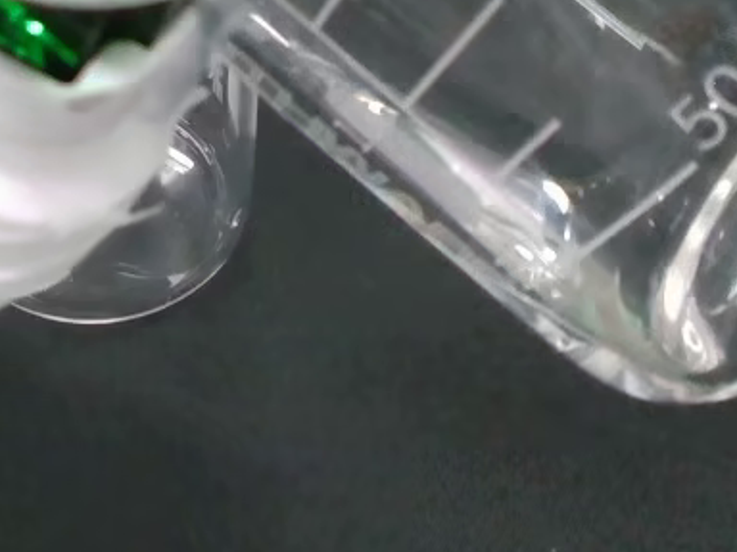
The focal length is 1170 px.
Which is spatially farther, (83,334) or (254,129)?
(254,129)

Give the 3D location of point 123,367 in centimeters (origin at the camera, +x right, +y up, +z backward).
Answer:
(-4.8, -1.8, -22.8)

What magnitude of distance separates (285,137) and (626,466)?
0.332 feet

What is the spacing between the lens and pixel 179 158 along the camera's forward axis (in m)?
0.253

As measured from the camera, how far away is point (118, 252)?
23.9cm

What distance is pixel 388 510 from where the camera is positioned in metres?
0.220

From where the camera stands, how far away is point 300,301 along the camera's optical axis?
0.241 metres

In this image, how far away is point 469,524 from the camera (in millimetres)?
221

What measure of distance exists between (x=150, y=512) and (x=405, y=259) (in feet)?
0.251

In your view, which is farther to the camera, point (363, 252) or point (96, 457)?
point (363, 252)

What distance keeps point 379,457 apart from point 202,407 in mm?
36

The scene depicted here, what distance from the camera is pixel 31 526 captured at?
0.687 ft

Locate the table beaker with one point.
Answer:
(146, 232)

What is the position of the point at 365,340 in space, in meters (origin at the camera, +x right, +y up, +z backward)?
(-0.001, -0.013, -0.238)

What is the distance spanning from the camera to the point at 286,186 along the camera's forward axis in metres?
0.255

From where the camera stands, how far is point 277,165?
257mm

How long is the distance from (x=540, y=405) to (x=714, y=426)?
0.035 meters

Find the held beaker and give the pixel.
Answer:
(574, 127)
